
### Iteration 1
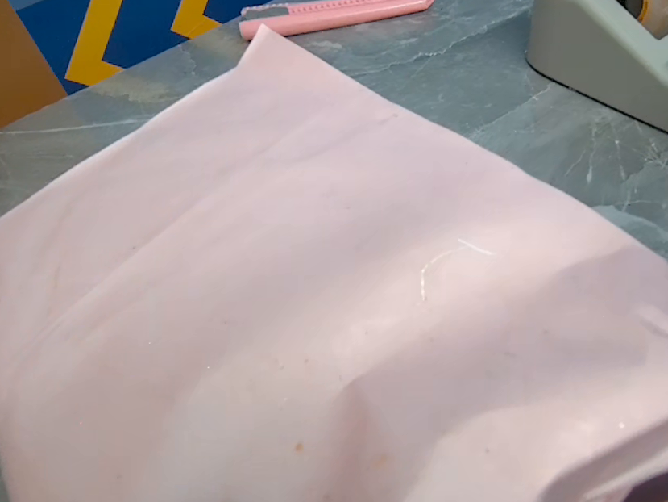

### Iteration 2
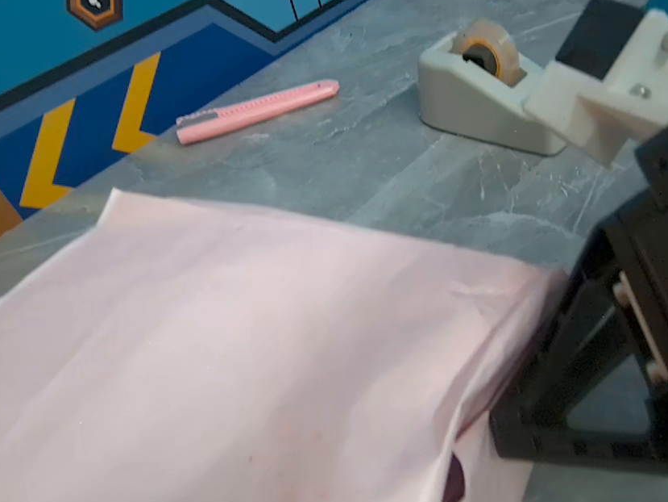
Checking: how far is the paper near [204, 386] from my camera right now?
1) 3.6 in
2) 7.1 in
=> 2) 7.1 in
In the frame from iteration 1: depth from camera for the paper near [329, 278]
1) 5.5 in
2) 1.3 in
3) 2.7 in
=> 1) 5.5 in
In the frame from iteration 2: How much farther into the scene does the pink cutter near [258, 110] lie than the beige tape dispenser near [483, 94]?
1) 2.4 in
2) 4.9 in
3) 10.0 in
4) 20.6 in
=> 2) 4.9 in
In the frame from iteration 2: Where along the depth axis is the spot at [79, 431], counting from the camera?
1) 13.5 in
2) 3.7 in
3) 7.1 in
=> 3) 7.1 in
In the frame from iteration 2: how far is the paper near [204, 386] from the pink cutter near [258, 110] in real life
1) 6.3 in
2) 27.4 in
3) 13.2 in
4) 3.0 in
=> 3) 13.2 in
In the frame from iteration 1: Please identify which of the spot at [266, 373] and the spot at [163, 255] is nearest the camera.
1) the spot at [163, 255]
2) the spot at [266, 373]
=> 2) the spot at [266, 373]
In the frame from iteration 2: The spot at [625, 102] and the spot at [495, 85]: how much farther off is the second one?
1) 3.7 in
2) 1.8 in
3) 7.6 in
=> 3) 7.6 in
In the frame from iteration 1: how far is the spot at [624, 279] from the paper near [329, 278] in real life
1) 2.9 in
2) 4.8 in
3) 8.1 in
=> 1) 2.9 in
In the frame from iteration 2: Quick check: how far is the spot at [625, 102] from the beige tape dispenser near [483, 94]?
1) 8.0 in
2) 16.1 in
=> 1) 8.0 in
